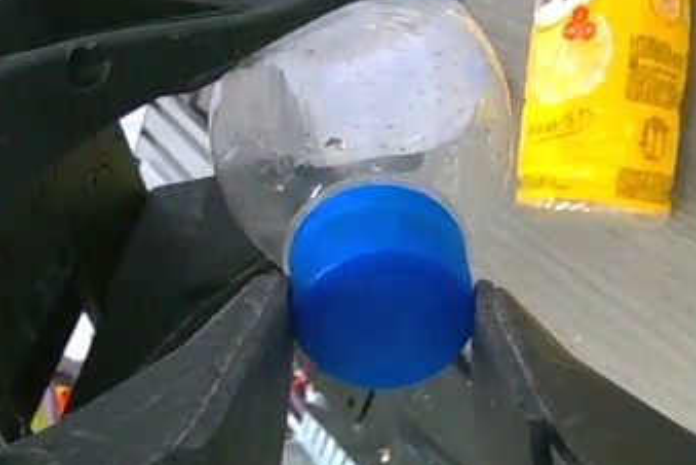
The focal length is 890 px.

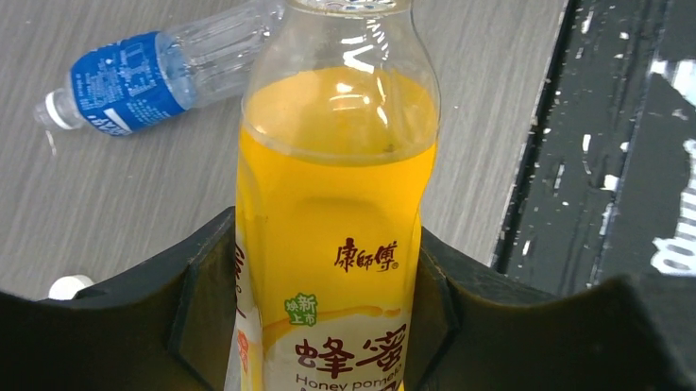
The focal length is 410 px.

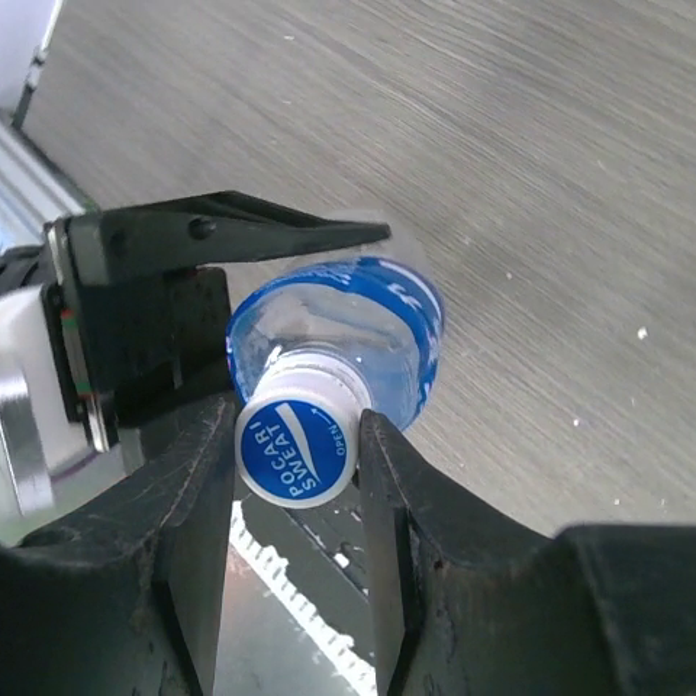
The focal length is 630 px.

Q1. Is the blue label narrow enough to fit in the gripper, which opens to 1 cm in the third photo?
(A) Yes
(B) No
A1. B

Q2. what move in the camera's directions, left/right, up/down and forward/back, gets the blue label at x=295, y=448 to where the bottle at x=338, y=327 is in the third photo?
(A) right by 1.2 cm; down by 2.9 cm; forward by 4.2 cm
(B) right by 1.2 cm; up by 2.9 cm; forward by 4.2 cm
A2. B

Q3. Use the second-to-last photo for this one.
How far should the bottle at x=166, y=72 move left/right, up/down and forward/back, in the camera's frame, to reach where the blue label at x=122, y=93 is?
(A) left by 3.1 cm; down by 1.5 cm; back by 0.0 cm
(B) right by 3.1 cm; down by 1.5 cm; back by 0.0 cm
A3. A

